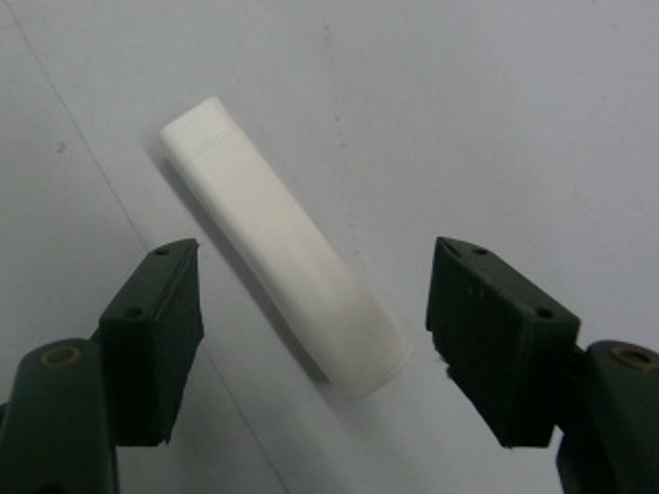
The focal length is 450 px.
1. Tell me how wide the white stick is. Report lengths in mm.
21
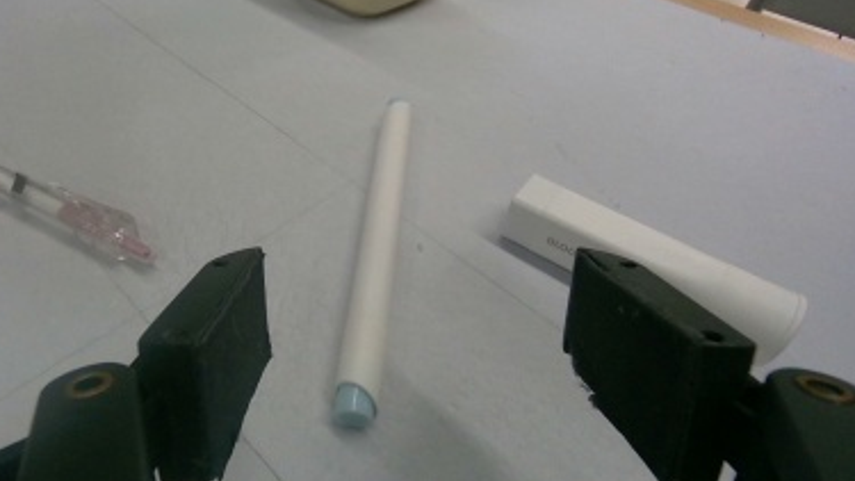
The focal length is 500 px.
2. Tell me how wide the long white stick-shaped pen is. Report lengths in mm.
14
